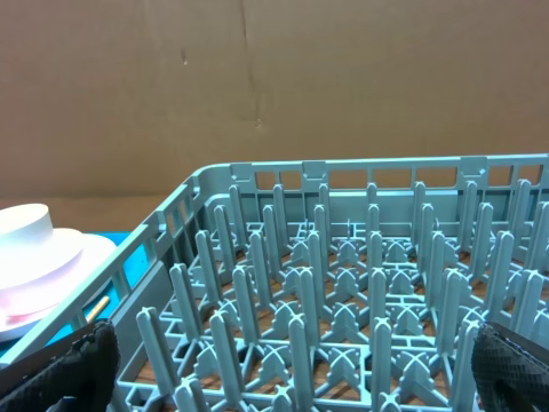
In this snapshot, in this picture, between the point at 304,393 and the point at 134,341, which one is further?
the point at 134,341

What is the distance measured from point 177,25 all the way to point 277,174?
28.2 centimetres

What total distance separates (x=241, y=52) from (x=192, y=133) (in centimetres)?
15.6

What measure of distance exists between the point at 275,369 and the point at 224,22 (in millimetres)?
470

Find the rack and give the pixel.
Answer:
[389, 229]

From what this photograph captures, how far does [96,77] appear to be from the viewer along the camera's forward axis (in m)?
0.615

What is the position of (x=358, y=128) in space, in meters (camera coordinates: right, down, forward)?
(0.130, -0.119, 0.565)

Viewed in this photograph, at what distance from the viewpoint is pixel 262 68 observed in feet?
1.821

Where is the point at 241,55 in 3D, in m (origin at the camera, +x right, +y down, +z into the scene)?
(-0.048, -0.224, 0.553)

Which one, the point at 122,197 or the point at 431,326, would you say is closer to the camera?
the point at 431,326

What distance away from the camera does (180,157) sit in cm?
64.8

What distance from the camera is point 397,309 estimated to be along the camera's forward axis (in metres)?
0.335

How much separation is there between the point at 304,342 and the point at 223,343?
0.183ft

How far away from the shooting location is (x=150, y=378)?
0.313 meters

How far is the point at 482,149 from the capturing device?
54.0 centimetres

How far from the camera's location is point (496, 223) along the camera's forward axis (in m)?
0.424

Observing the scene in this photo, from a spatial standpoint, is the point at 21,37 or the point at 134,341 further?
the point at 21,37

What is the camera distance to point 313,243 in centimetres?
32.7
